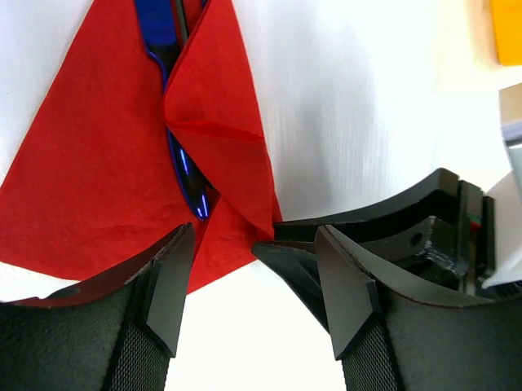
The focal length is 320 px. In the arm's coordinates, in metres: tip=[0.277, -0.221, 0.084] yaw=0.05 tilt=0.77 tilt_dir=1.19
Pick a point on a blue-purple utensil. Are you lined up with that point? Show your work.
Blue-purple utensil: at (183, 171)
Spot straight below the gripper: (216, 206)
Error right in the picture ≈ -0.020 m
Error up in the picture ≈ 0.024 m
Picture right, in the arm's axes = (cos(yaw), sin(yaw)) = (cos(0.05), sin(0.05)) = (0.999, 0.050)
Picture up, in the arm's axes = (-sin(yaw), cos(yaw)) = (-0.050, 0.999)
Move = error right · picture right + error up · picture up = -0.020 · (0.999, 0.050) + 0.024 · (-0.050, 0.999) = (-0.021, 0.023) m
Goal = tip + move = (0.277, -0.221) + (-0.021, 0.023) = (0.256, -0.198) m
Length of the move = √((-0.021)² + 0.023²) = 0.031 m
Lined up (within 0.02 m)? 0.031 ≥ 0.02, so no
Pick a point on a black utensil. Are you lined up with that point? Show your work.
Black utensil: at (181, 19)
Spot straight below the gripper: (216, 206)
Error right in the picture ≈ -0.019 m
Error up in the picture ≈ 0.110 m
Picture right, in the arm's axes = (cos(yaw), sin(yaw)) = (cos(0.05), sin(0.05)) = (0.999, 0.050)
Picture up, in the arm's axes = (-sin(yaw), cos(yaw)) = (-0.050, 0.999)
Move = error right · picture right + error up · picture up = -0.019 · (0.999, 0.050) + 0.110 · (-0.050, 0.999) = (-0.024, 0.109) m
Goal = tip + move = (0.277, -0.221) + (-0.024, 0.109) = (0.253, -0.112) m
Length of the move = √((-0.024)² + 0.109²) = 0.112 m
Lined up (within 0.02 m)? 0.112 ≥ 0.02, so no
